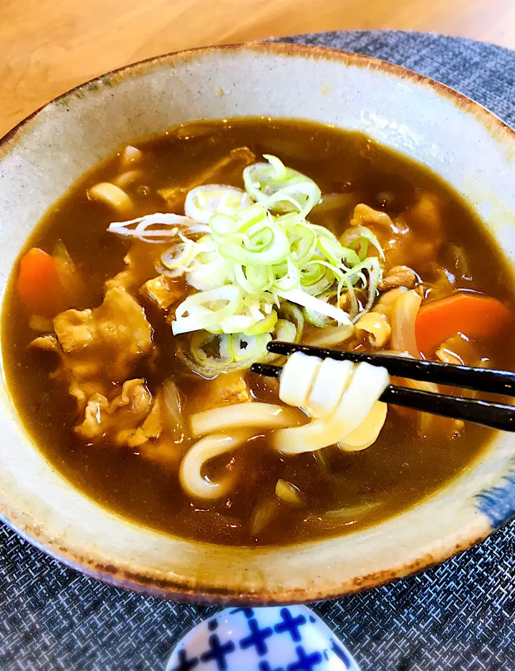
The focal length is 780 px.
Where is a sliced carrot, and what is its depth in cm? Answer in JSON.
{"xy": [39, 283], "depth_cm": 31.2}
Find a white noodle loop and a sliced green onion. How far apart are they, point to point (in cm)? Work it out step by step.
White noodle loop: at (336, 406), depth ≈ 25.7 cm
Sliced green onion: at (280, 187), depth ≈ 33.7 cm
Difference in the image plane ≈ 8.9 cm
Depth difference = 33.7 − 25.7 = 8.0 cm
Distance = √(difference in the image plane² + depth difference²) = √(8.9² + 8.0²) = 12.0 cm
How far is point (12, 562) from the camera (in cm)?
26.5
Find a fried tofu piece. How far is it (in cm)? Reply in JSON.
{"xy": [163, 291], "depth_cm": 31.1}
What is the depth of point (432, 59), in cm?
40.7
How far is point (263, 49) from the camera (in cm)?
35.3
